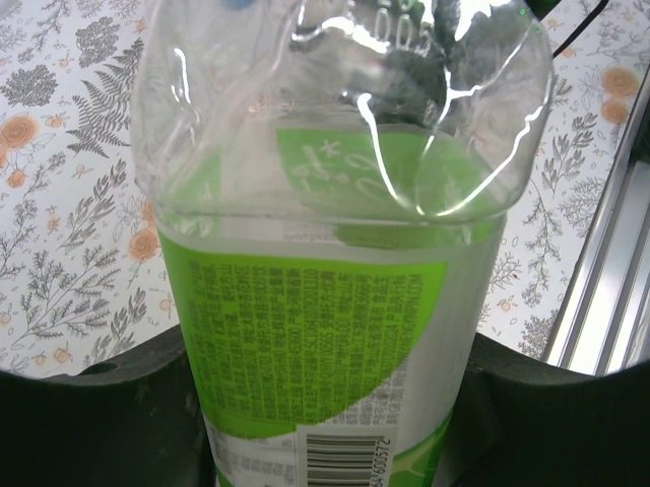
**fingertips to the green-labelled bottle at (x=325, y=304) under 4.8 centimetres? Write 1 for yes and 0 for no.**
0

